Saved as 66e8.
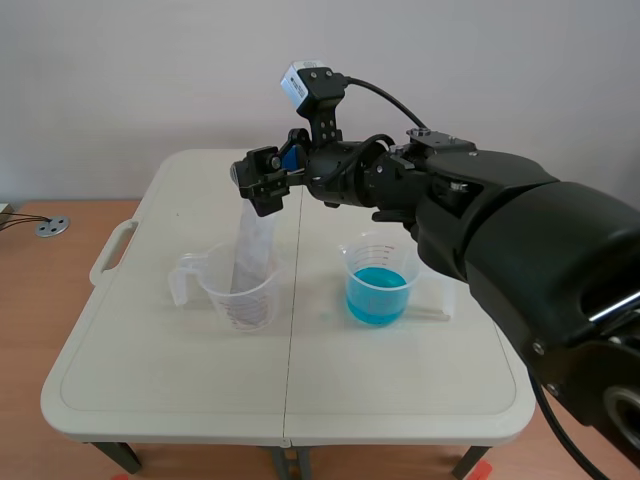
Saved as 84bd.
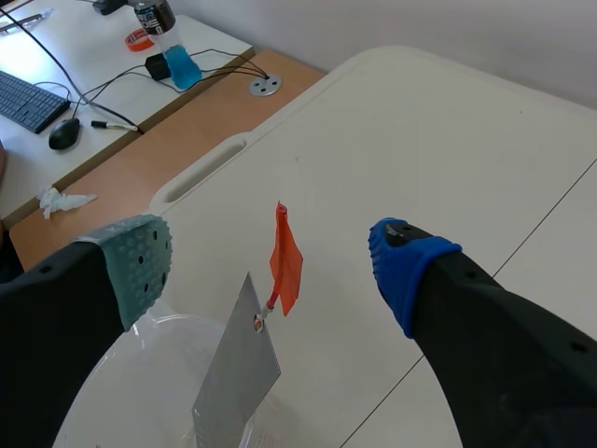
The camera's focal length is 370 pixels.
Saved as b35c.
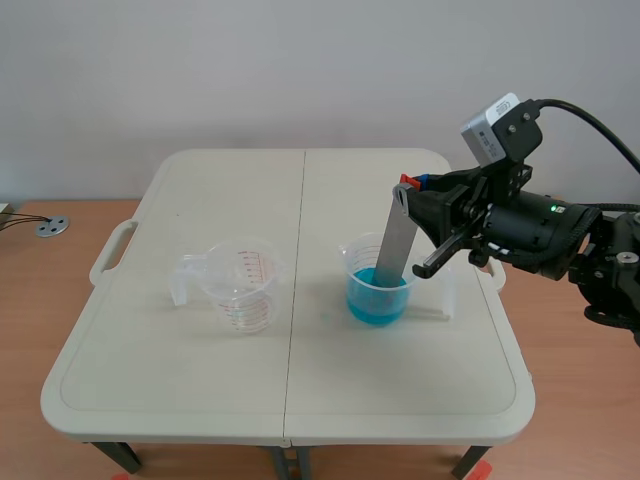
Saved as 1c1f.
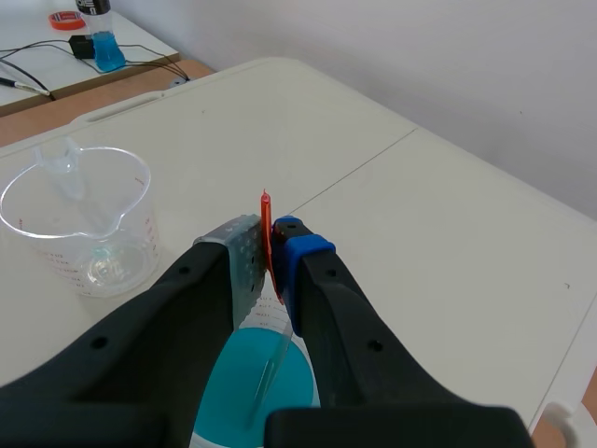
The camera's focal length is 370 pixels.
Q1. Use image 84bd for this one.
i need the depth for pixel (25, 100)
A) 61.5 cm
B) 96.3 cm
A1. B

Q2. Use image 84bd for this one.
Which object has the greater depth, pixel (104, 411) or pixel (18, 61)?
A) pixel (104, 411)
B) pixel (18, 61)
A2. B

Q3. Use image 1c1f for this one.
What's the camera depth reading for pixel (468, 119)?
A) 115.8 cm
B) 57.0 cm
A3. B

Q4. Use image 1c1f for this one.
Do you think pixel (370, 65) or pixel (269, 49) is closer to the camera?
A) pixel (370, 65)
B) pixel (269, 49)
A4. A

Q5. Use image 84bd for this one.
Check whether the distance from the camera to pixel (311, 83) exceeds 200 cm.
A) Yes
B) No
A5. B

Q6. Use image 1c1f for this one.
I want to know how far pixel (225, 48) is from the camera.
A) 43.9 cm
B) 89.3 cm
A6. B

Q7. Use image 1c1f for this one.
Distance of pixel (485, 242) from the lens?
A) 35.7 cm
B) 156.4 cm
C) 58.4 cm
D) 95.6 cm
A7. A

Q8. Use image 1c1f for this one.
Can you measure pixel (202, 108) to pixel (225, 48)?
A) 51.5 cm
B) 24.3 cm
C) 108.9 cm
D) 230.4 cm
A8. A

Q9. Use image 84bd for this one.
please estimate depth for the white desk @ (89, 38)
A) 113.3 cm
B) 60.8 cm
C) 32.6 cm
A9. A

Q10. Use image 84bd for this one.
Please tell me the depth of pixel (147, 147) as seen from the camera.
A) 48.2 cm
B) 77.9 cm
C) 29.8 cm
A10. B

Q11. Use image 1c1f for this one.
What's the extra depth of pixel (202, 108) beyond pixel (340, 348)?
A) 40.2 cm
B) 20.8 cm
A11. A

